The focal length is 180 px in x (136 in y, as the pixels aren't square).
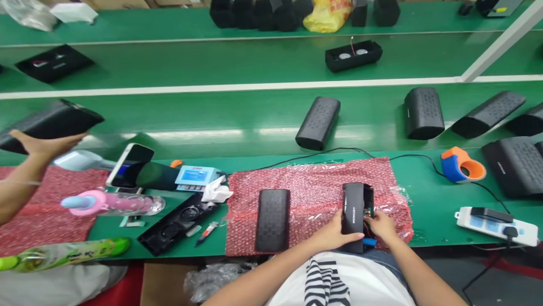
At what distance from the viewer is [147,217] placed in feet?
2.250

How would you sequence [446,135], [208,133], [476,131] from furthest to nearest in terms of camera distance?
[208,133]
[446,135]
[476,131]

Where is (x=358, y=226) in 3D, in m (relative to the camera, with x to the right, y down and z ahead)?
(0.202, 0.234, 0.369)

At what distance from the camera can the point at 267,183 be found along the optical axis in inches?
23.82

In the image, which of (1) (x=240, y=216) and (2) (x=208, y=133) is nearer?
(1) (x=240, y=216)

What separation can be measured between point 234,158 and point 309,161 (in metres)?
0.283

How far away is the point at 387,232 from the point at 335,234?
134mm

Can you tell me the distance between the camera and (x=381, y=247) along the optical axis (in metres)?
0.392

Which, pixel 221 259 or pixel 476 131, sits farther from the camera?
pixel 221 259

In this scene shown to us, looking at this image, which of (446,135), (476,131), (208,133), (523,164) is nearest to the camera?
(523,164)

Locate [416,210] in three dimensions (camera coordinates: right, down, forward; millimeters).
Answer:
(430, 226, 421)

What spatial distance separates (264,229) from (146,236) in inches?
14.14

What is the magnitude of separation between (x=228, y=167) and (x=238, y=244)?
347 mm

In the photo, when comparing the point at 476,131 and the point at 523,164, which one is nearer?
the point at 523,164

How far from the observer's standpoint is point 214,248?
550mm

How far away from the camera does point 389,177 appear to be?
49.1cm

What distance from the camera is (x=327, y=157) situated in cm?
59.9

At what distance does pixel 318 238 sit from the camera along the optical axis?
0.346 meters

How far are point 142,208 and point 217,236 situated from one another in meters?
0.240

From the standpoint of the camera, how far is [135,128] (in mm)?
934

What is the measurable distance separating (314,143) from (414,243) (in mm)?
496

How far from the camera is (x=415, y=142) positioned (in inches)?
21.60

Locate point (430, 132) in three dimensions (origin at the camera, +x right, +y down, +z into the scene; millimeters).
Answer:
(513, -101, 485)
